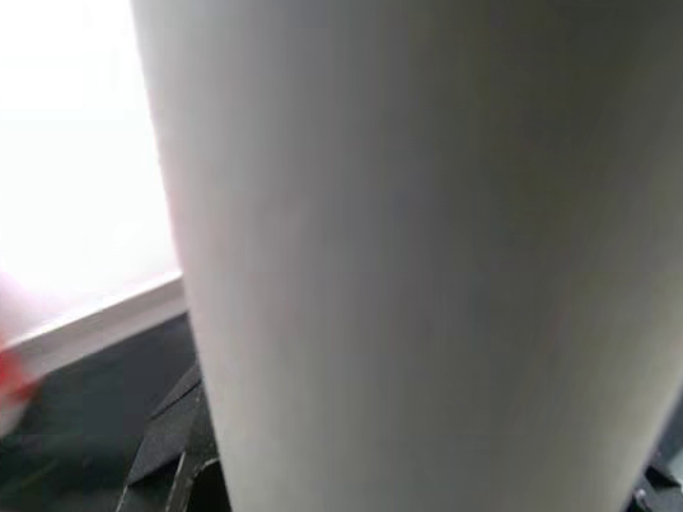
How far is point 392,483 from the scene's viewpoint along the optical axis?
58 millimetres

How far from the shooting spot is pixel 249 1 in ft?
0.130

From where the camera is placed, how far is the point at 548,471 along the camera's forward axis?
0.058m

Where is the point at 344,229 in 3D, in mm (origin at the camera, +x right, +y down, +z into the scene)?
(0, -2, 46)

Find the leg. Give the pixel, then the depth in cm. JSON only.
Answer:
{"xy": [429, 252], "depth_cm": 4.6}

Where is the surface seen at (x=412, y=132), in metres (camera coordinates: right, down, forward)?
(0.006, -0.010, 0.042)

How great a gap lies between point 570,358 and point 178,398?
2.11 inches

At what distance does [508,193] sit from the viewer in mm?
43

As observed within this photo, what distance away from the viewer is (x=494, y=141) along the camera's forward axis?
0.042 m

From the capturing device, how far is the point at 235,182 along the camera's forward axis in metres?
0.047

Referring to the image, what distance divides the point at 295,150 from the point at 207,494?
4.5 centimetres

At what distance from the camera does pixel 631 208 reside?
44mm

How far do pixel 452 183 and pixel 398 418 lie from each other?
0.026m

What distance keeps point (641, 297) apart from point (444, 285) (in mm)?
19

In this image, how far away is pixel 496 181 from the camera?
4.3 centimetres
